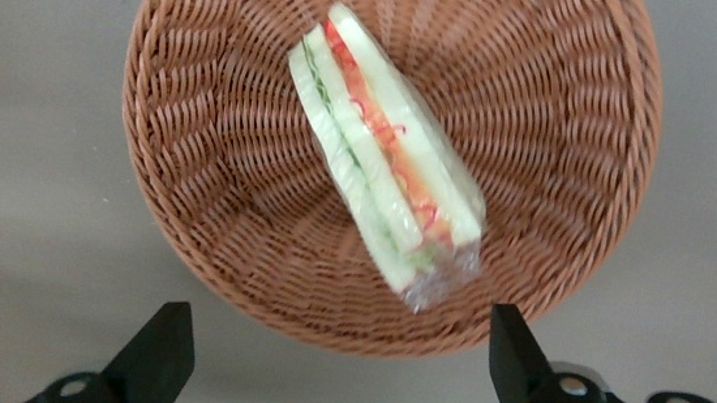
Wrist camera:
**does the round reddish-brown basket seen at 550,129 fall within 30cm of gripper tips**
yep

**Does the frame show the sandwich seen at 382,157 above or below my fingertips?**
above

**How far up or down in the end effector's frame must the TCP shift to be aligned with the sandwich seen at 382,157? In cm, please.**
up: 3.6cm

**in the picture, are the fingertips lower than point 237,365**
nope

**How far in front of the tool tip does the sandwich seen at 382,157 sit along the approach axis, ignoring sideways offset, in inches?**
3.1in

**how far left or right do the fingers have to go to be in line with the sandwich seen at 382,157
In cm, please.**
right: 1.2cm

